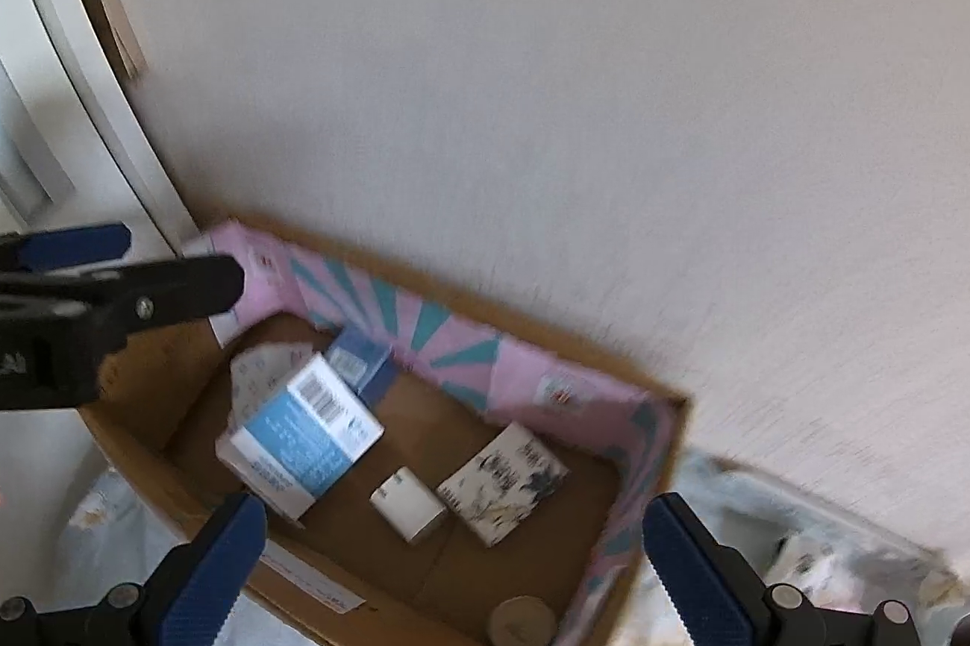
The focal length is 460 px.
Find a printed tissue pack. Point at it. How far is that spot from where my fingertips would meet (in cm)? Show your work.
Where the fingertips would meet: pixel (452, 486), depth ≈ 12.9 cm
Printed tissue pack: pixel (503, 483), depth ≈ 25.9 cm
Ahead = object depth − fingertip depth = 25.9 − 12.9 = 13.0 cm
Right of the fingertips ≈ 3.0 cm
Down from the fingertips ≈ 3.5 cm
Straight-line distance = √(ahead² + right² + down²) = √(13.0² + 3.0² + 3.5²) = 13.8 cm
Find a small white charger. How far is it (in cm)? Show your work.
Location: (410, 503)
Edges: (385, 480), (432, 530)
Apparent span = √((432 − 385)² + (530 − 480)²) = 69 px
Physical span ≈ 4.0 cm
Distance = focal length × physical span / apparent span = 460 × 4.0 / 69 = 26.7 cm
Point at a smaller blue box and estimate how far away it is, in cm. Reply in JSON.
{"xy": [363, 362], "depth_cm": 30.0}
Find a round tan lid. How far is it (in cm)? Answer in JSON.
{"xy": [523, 625], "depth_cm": 22.7}
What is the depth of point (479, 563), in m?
0.255
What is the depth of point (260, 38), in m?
0.183
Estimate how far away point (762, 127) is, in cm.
10.9
